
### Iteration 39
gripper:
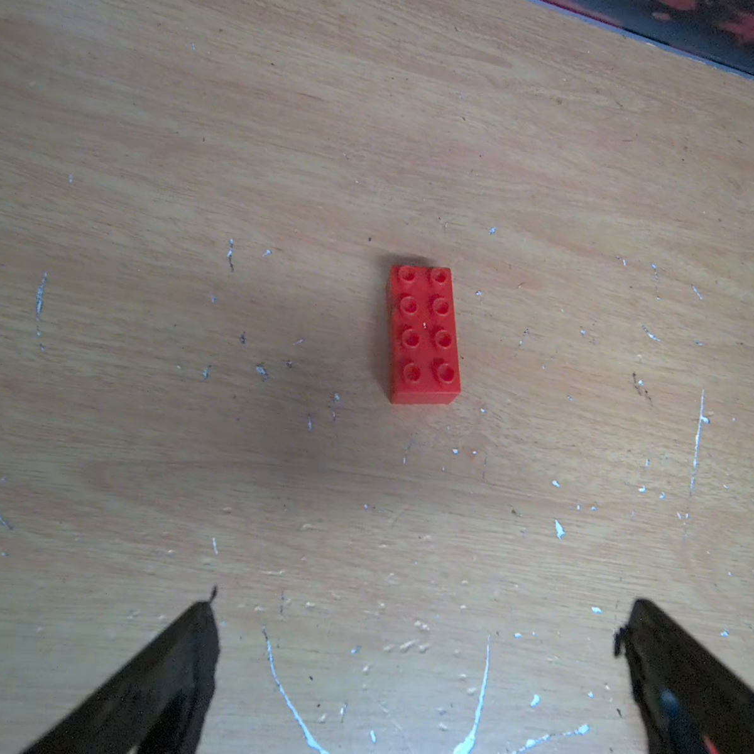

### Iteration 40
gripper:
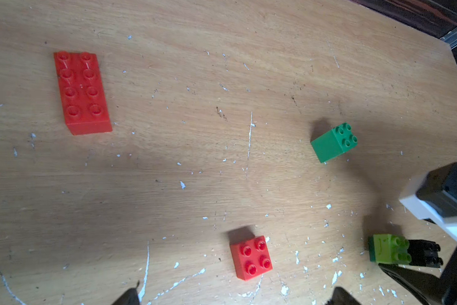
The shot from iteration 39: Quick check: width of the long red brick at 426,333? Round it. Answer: The long red brick at 426,333: about 3 cm.
